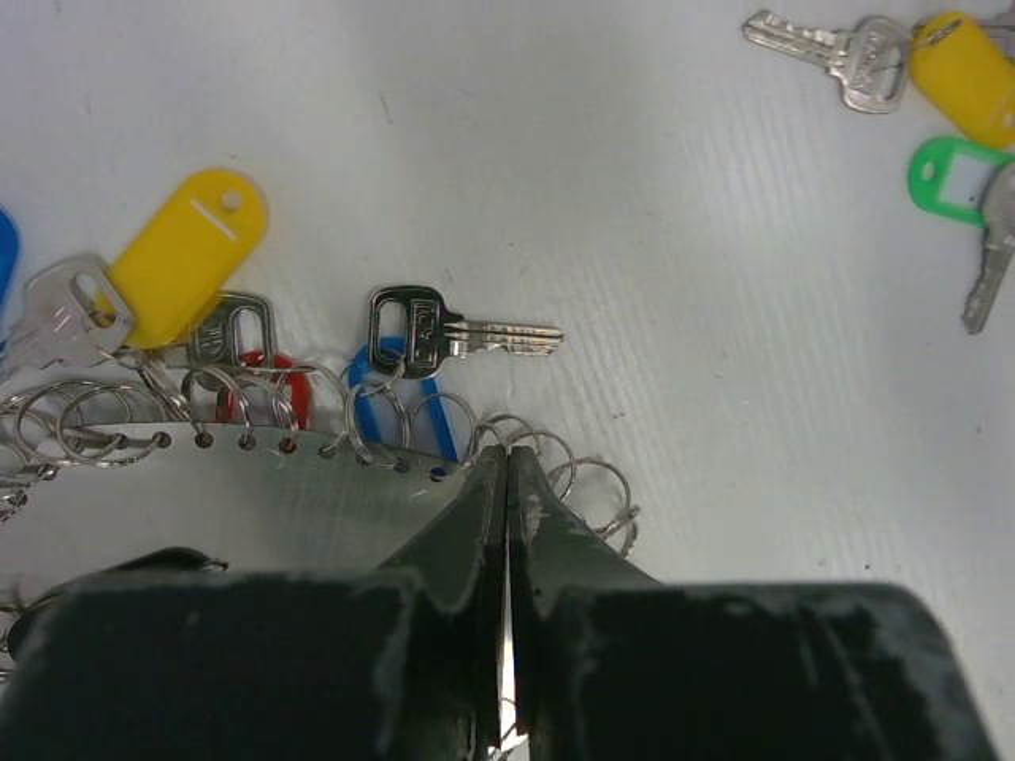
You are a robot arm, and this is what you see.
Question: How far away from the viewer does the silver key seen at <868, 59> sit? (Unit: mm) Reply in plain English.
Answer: From where the picture was taken, the silver key seen at <868, 59> is about 173 mm away.

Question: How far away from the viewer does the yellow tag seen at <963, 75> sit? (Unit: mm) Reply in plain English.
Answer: From where the picture was taken, the yellow tag seen at <963, 75> is about 176 mm away.

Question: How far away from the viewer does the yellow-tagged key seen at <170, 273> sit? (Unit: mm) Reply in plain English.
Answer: From where the picture was taken, the yellow-tagged key seen at <170, 273> is about 146 mm away.

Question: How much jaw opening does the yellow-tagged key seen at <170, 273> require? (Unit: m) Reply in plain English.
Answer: To grasp the yellow-tagged key seen at <170, 273>, the gripper must open about 0.022 m.

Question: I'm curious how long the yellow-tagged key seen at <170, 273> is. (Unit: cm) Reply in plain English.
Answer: End to end, the yellow-tagged key seen at <170, 273> spans about 4.3 cm.

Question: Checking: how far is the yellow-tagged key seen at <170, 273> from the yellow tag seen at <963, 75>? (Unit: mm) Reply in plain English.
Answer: Going straight from the yellow-tagged key seen at <170, 273> to the yellow tag seen at <963, 75> covers 222 mm.

